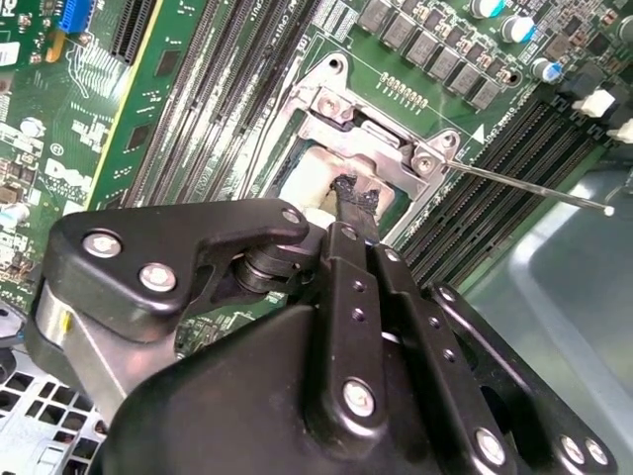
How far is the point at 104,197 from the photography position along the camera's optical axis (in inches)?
5.80

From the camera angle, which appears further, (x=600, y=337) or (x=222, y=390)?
(x=600, y=337)

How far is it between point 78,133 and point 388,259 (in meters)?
0.135

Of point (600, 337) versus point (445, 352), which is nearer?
point (445, 352)

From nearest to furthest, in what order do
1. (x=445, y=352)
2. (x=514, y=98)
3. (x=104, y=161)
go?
(x=445, y=352)
(x=104, y=161)
(x=514, y=98)

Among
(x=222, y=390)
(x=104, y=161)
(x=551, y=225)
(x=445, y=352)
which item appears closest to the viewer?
(x=222, y=390)

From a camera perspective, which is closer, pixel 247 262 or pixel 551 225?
pixel 247 262

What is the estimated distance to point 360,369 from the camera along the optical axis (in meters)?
0.068

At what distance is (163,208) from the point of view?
0.088m

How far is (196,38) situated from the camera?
0.137 meters

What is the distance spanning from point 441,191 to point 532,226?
0.050 meters

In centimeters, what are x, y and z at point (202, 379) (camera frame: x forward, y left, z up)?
(6.0, 1.7, -2.2)

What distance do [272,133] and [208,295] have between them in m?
0.083

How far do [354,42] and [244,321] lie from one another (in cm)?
14.8

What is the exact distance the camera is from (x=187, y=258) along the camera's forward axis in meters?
0.077

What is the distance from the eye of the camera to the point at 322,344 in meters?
0.071

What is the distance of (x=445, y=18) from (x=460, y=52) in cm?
1.4

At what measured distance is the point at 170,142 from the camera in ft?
0.519

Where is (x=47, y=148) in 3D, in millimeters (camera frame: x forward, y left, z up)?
(162, 112, 36)

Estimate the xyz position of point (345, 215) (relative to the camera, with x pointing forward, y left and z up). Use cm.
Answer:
(13.8, -1.1, 0.7)

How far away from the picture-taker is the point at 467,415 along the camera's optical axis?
2.72 inches

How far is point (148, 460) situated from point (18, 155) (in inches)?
6.63

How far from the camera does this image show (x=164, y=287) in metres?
0.068
